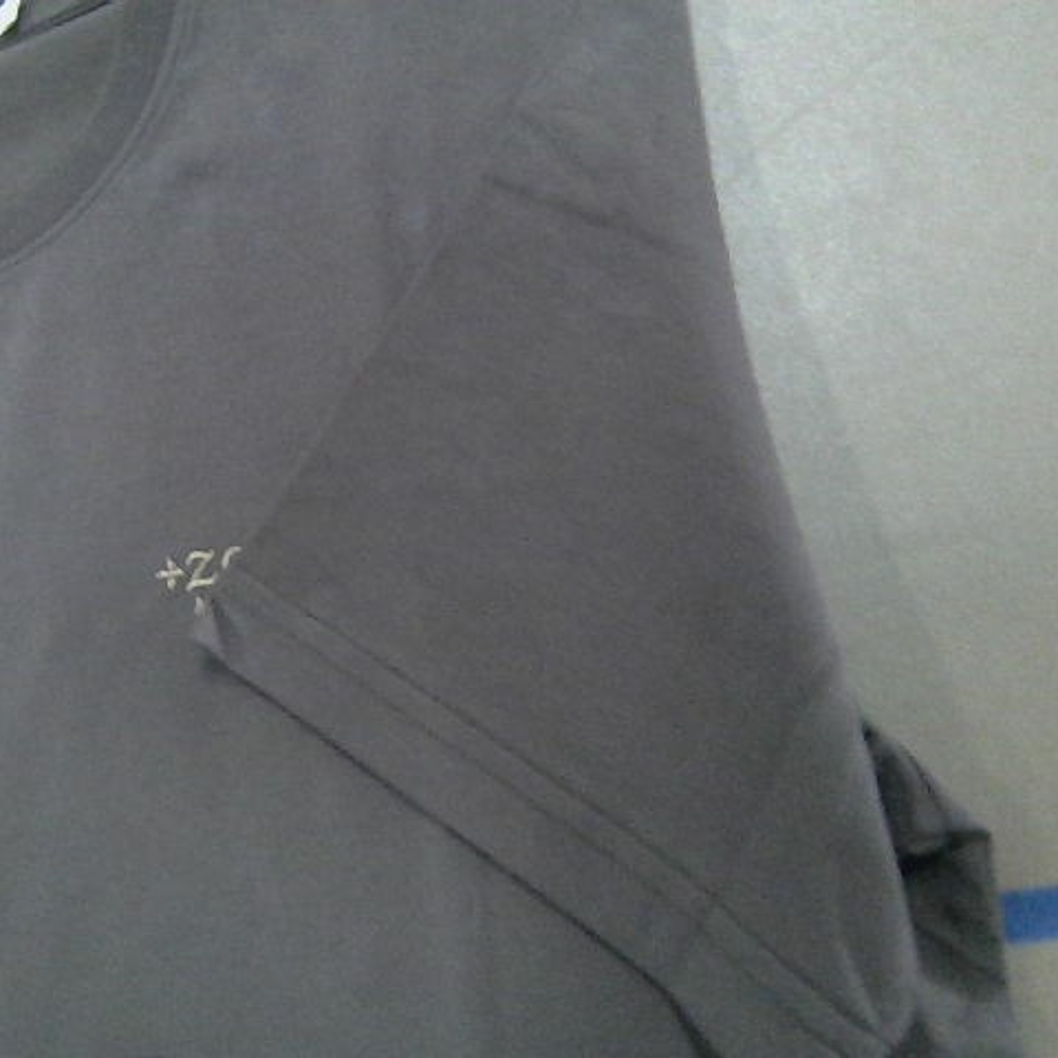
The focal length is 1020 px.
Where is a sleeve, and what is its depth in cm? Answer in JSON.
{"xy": [527, 585], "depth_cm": 25.7}
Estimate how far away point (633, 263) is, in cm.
26.7
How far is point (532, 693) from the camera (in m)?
0.25
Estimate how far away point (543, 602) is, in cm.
25.5
